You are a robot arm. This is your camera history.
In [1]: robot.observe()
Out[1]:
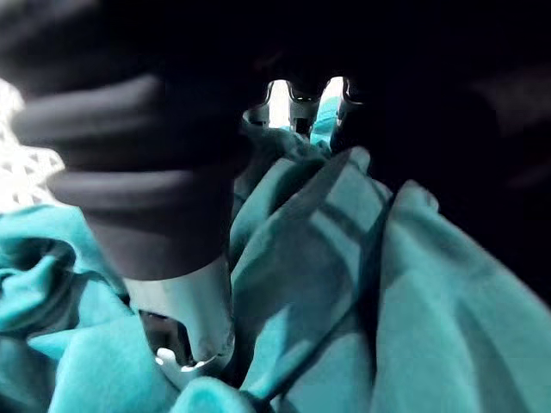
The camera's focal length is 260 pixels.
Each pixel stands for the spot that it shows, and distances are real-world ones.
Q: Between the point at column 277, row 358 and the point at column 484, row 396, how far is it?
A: The estimated distance from the point at column 277, row 358 to the point at column 484, row 396 is 0.055 meters.
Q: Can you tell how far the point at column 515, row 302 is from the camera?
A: The camera sees the point at column 515, row 302 at a depth of 0.075 meters.
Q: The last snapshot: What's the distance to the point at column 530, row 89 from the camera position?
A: Seen from the camera, the point at column 530, row 89 lies at a depth of 0.068 meters.
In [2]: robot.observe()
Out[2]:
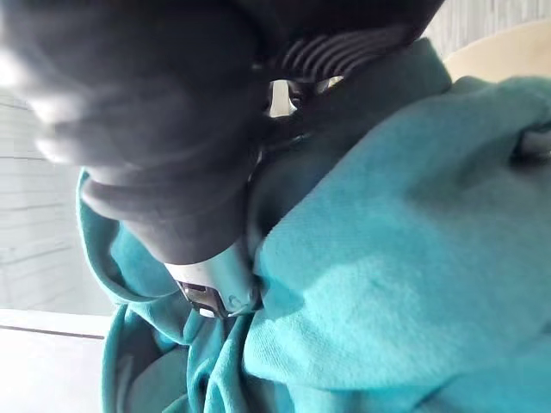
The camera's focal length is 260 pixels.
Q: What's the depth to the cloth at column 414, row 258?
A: The distance from the camera to the cloth at column 414, row 258 is 0.069 meters.
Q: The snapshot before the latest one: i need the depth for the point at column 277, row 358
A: The picture puts the point at column 277, row 358 at a depth of 0.074 meters.
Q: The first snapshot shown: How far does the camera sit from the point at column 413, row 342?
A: The point at column 413, row 342 has a depth from the camera of 0.076 meters.
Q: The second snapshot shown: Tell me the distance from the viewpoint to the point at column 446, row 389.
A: From the lens, the point at column 446, row 389 is about 0.065 meters away.
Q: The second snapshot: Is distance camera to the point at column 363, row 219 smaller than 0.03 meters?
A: no
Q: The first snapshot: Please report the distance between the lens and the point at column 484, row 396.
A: The camera sees the point at column 484, row 396 at a depth of 0.067 meters.
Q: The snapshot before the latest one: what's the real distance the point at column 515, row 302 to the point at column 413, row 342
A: The straight-line distance between the point at column 515, row 302 and the point at column 413, row 342 is 0.031 meters.
